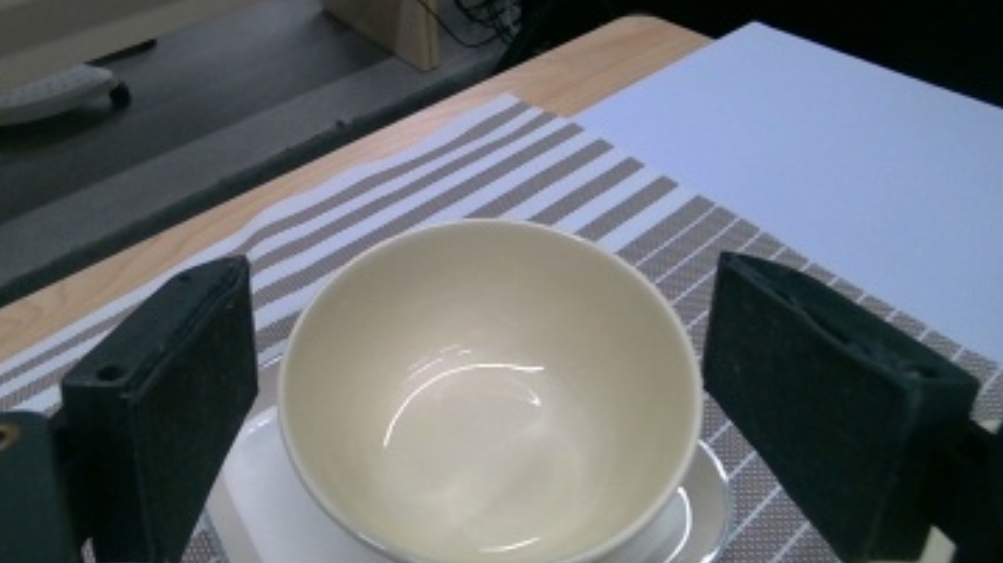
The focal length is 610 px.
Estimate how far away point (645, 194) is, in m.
0.325
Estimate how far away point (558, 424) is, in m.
0.234
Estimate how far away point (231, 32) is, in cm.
191.3
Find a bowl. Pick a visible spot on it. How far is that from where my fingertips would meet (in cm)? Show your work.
Where the fingertips would meet: at (471, 294), depth: about 11.4 cm
Bowl: at (488, 387), depth: about 24.8 cm
Forward = object depth - fingertip depth = 24.8 - 11.4 = 13.4 cm
Right of the fingertips: about 1.9 cm
Down from the fingertips: about 4.7 cm
Total distance = sqrt(forward^2 + right^2 + down^2) = sqrt(13.4^2 + 1.9^2 + 4.7^2) = 14.3 cm
